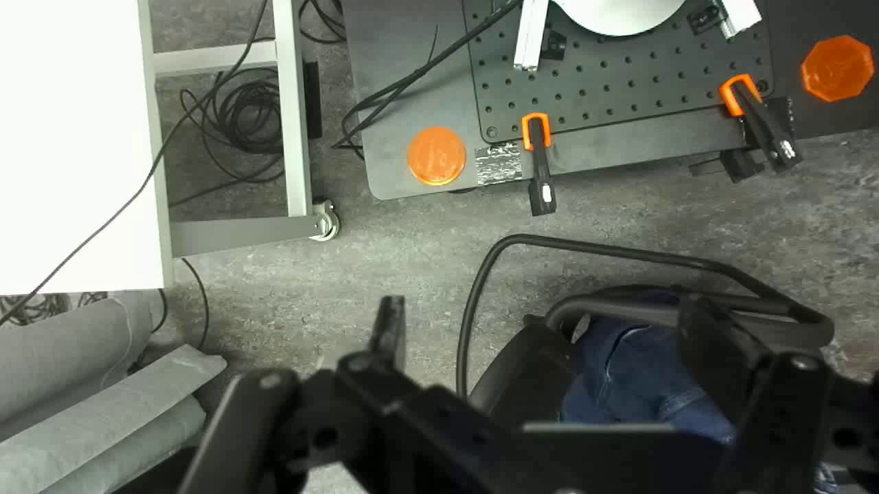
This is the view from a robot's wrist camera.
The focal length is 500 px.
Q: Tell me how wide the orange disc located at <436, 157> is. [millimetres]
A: 71 mm
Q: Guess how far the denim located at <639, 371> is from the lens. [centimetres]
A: 70.9 cm
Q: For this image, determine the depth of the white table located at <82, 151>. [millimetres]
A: 638 mm
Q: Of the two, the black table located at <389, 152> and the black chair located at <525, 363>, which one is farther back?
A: the black table
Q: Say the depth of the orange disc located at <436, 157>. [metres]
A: 0.609 m
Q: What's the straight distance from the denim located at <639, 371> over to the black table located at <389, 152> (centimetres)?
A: 45.8 cm
